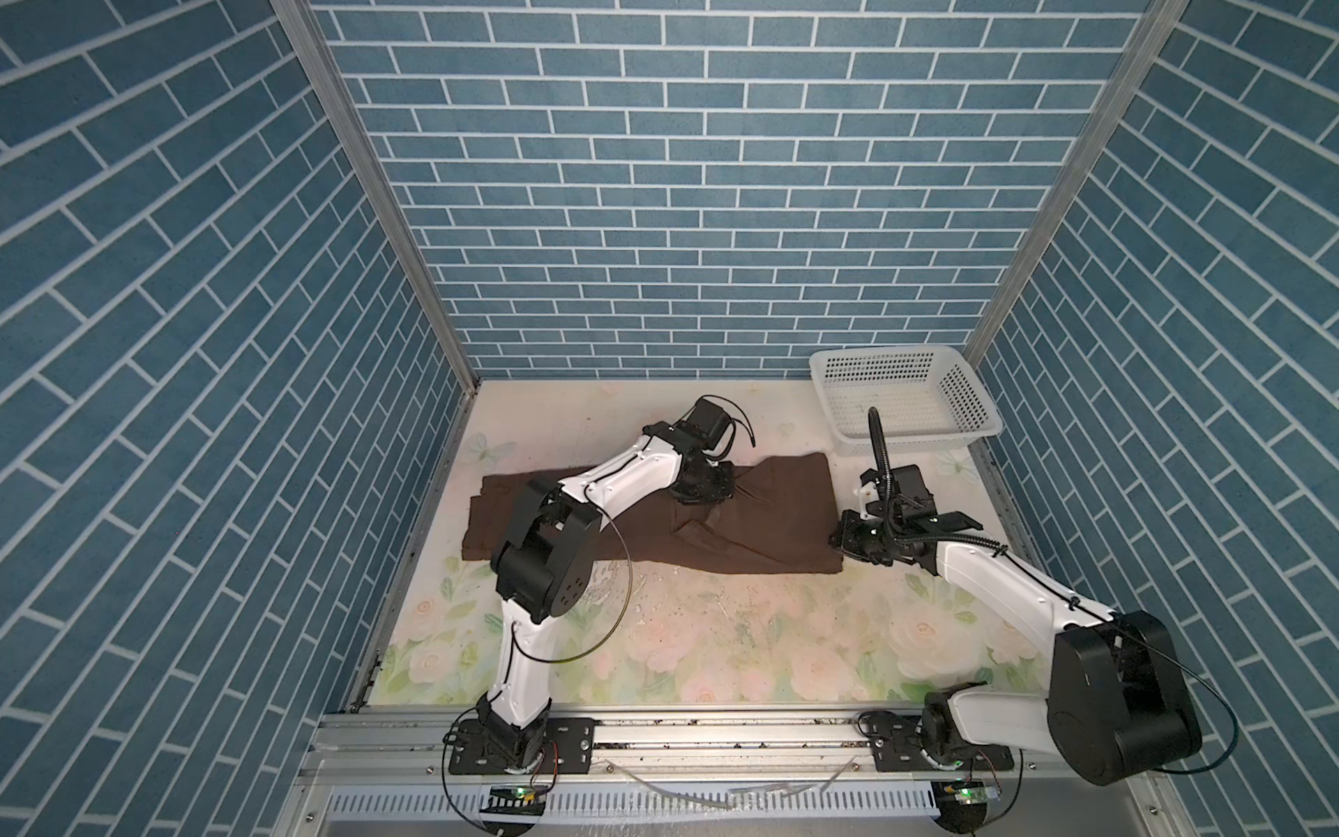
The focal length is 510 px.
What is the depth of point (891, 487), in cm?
72.2
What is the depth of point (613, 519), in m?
0.604
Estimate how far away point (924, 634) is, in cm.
86.6
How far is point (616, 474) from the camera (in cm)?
59.9
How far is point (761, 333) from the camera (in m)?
1.173
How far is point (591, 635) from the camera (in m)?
0.858
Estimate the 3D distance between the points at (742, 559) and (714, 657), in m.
0.169
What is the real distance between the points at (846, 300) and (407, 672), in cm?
106.6
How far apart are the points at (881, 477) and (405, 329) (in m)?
0.912
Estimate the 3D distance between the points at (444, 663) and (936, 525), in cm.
78.0
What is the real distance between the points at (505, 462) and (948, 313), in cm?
101.5
